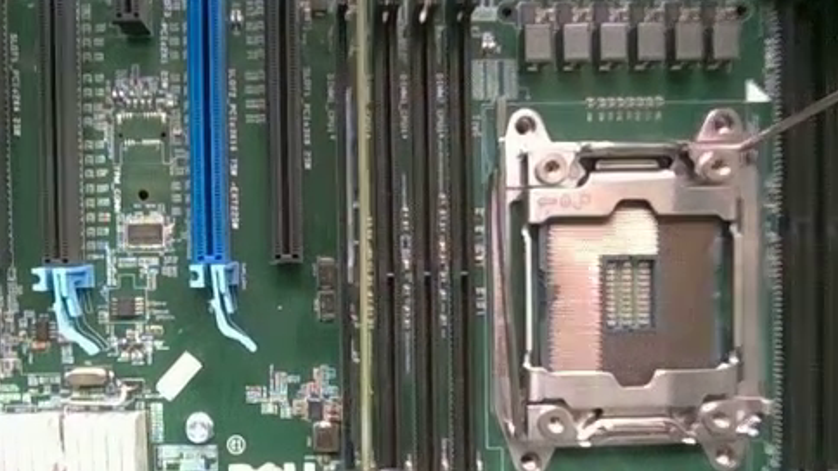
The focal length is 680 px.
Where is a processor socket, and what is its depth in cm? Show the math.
Position in the image: (624, 267)
Edge pixels: (623, 145), (631, 444)
Size in the image = √((631 − 623)² + (444 − 145)²) = 299 px
Actual size ≈ 8.4 cm
Distance from the camera = focal length × actual size ÷ size in the image = 680 × 8.4 ÷ 299 = 19.1 cm
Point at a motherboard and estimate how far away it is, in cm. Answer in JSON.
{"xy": [343, 161], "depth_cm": 19.1}
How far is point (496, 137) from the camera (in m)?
0.193
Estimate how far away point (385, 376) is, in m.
0.190
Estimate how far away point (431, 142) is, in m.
0.191
